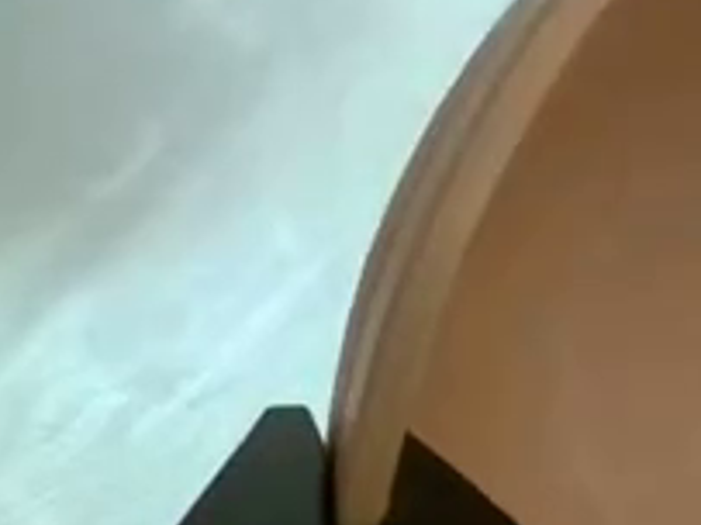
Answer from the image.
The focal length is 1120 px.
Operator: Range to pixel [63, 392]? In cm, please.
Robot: 33.3 centimeters
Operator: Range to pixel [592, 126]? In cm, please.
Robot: 11.8 centimeters
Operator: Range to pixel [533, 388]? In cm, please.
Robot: 12.6 centimeters
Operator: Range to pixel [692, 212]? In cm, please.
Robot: 12.9 centimeters
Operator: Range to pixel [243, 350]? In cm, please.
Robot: 36.6 centimeters
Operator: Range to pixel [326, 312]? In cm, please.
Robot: 38.0 centimeters
